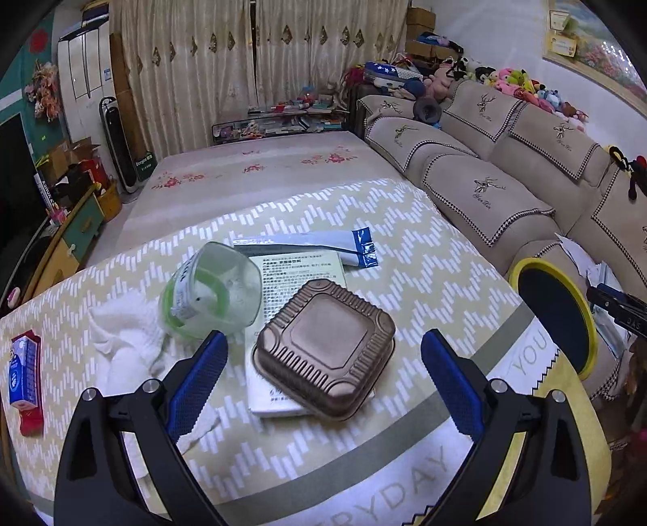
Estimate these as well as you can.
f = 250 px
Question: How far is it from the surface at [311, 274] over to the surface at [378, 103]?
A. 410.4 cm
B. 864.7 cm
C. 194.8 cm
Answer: C

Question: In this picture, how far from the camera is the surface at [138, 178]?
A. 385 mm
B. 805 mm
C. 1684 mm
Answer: C

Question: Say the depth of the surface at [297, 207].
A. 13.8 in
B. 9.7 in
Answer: B

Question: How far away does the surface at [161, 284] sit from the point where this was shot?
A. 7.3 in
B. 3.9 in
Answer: A

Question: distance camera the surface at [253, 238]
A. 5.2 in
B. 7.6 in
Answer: B

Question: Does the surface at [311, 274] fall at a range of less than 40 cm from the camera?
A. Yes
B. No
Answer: A

